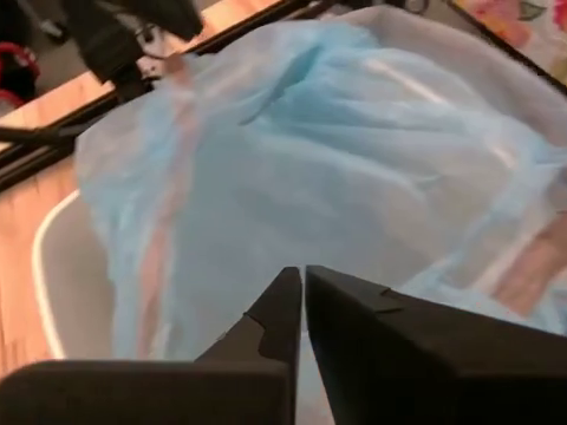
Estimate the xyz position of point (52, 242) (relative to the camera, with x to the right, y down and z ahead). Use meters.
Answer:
(-0.133, 0.017, 0.212)

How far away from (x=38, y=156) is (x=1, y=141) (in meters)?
0.070

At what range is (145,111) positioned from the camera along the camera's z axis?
0.199 metres

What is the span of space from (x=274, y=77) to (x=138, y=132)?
7.9 centimetres

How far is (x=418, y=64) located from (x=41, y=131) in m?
0.602

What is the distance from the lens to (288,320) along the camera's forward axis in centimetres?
7.3

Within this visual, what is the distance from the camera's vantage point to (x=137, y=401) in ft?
0.115

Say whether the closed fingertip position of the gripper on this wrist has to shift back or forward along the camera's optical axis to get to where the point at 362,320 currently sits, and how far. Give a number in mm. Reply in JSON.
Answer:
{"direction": "back", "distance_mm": 36}

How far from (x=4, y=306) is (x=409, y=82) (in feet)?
1.988

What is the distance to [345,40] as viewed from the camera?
8.75 inches

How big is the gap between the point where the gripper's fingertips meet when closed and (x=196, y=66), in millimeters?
150

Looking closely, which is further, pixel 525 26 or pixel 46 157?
pixel 525 26

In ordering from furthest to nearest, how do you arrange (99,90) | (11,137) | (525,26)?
(525,26)
(99,90)
(11,137)

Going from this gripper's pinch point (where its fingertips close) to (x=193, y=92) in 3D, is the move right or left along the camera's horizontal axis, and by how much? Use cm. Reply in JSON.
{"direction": "left", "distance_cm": 5.3}

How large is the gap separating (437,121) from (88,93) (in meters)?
0.689

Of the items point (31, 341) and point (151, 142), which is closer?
point (151, 142)

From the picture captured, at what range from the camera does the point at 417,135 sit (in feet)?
0.658

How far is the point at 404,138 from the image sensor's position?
0.201m

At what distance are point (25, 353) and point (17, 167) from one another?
0.324 m

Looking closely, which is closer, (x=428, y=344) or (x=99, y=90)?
(x=428, y=344)

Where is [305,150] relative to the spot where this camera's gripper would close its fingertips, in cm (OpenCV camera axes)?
(0.6, -5.2, 9.4)

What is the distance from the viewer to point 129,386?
0.035 meters

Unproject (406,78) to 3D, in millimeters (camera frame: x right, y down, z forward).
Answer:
(66, -72, 207)

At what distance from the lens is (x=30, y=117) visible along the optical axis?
2.297ft

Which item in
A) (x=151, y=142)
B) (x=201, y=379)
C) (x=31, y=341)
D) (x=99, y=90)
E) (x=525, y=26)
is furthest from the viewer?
(x=525, y=26)

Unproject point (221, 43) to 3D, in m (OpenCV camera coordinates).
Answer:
(-0.110, -0.299, 0.668)

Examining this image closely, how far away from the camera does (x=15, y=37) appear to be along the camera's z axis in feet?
6.877
